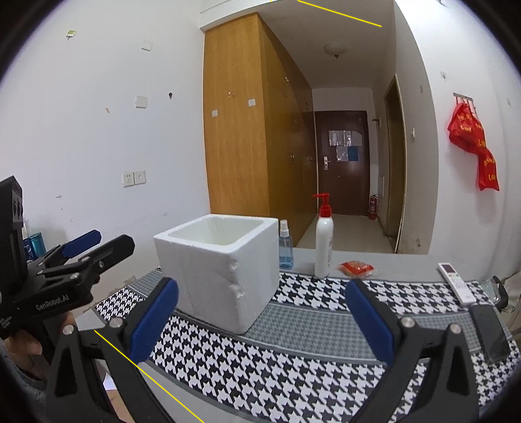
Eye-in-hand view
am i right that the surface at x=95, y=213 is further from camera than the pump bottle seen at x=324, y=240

Yep

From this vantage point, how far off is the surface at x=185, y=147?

It's 1.49 meters away.

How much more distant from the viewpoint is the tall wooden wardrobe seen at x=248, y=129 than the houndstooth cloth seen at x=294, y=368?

1.29 meters behind.

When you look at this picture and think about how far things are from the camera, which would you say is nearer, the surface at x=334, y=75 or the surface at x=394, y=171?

That's the surface at x=394, y=171.

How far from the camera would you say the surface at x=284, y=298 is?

0.39 meters from the camera.

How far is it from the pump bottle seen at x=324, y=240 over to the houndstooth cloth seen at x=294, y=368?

~0.28 meters

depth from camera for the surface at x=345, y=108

The surface at x=345, y=108 sits about 3.26 meters away.

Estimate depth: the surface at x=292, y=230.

The surface at x=292, y=230 sits about 2.25 meters away.

